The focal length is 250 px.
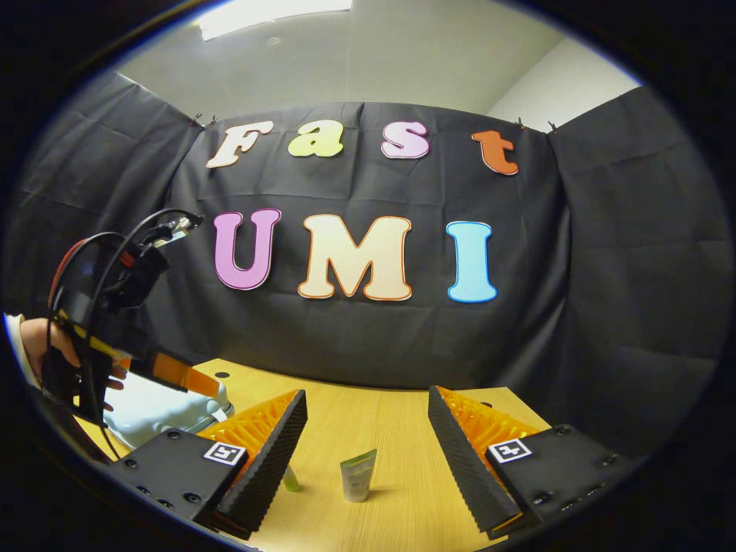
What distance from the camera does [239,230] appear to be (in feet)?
2.674

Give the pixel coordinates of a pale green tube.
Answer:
(358, 476)

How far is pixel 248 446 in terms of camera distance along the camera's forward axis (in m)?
0.072

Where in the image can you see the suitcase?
[152, 406]

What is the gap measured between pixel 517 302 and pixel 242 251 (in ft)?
3.276

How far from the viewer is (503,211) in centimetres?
80.7

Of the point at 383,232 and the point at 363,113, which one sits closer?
the point at 383,232

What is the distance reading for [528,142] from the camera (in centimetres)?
84.9

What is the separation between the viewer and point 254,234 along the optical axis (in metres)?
0.809

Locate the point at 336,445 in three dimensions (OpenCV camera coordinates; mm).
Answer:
(-72, 429, 431)

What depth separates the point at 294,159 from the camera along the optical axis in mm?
866

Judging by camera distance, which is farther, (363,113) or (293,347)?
(363,113)

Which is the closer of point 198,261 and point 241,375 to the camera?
point 241,375

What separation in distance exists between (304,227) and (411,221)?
1.188ft

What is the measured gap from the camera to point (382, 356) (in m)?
0.759

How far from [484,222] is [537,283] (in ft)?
1.098

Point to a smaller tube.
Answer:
(290,478)

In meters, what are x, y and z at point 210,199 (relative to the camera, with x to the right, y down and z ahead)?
(-0.669, -0.373, 0.852)

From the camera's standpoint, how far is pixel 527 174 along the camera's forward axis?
82.6 centimetres

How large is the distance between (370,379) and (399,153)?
3.128 ft
